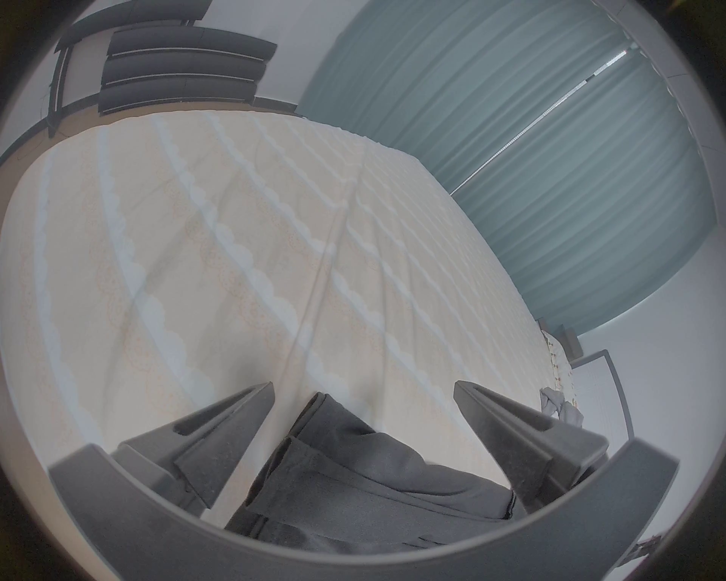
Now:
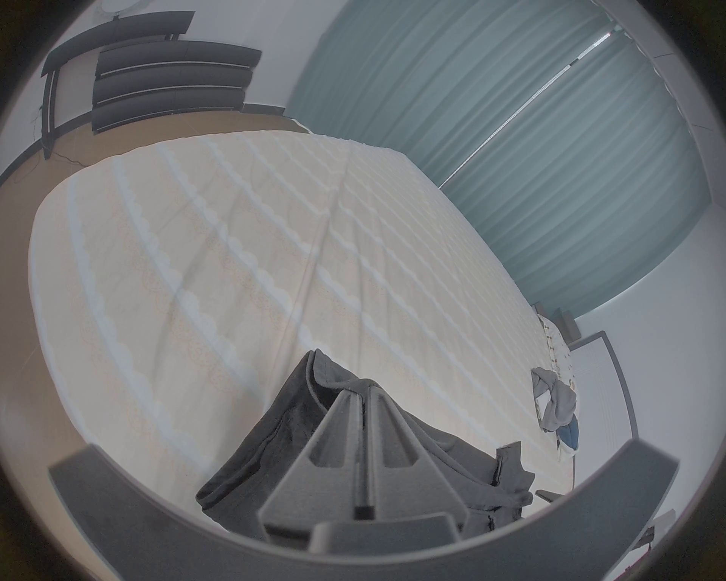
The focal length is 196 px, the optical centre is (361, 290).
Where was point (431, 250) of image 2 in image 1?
[451, 260]
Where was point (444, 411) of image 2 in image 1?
[469, 447]
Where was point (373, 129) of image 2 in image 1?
[385, 132]
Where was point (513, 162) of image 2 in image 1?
[526, 174]
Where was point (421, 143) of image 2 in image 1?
[434, 148]
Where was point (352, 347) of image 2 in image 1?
[374, 381]
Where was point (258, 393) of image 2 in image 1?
[248, 452]
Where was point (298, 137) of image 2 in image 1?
[312, 125]
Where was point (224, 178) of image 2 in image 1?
[222, 154]
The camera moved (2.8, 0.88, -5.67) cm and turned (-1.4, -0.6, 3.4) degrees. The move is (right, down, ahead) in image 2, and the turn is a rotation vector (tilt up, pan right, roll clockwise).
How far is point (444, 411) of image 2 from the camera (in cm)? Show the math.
Same point in image 1: (469, 447)
Lens distortion: too large to triangulate
Estimated depth ~ 24.6 cm
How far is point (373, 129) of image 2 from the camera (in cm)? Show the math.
Same point in image 1: (385, 132)
Lens distortion: too large to triangulate
Estimated depth ~ 127.8 cm
